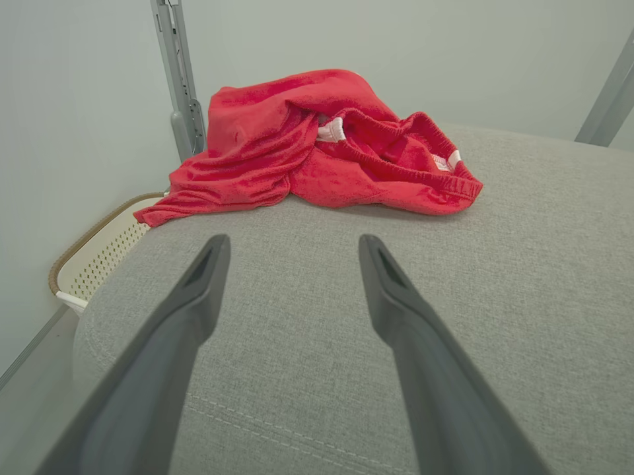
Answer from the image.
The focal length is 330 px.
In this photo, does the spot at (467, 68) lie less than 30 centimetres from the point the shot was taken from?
no
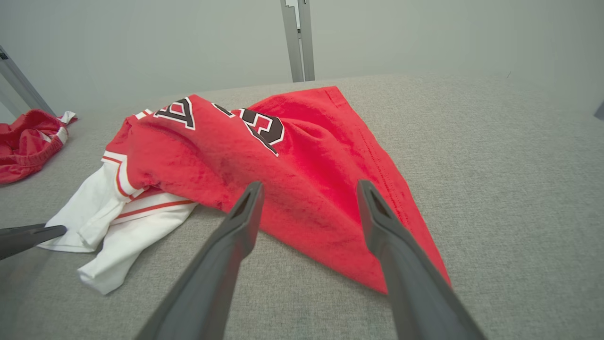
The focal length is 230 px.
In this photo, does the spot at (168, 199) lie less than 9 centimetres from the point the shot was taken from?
no
